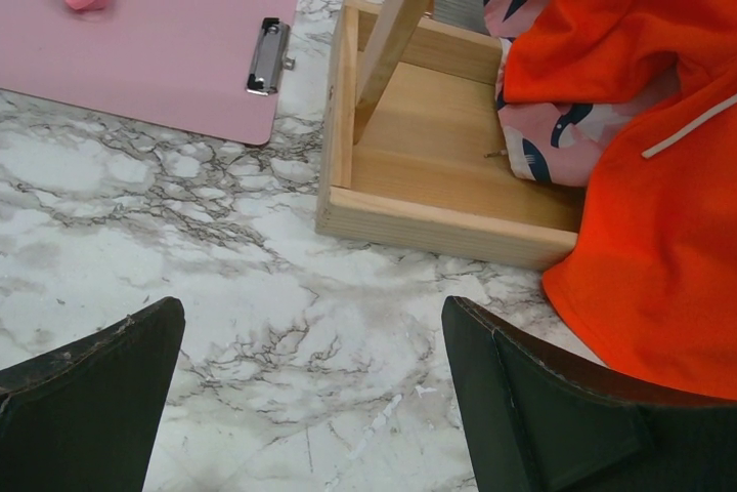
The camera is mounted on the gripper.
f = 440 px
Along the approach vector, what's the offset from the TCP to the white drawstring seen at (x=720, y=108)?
224 millimeters
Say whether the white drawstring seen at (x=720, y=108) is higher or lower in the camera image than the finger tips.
higher
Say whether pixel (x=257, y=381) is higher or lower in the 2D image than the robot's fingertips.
lower
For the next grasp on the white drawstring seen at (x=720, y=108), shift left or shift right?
right
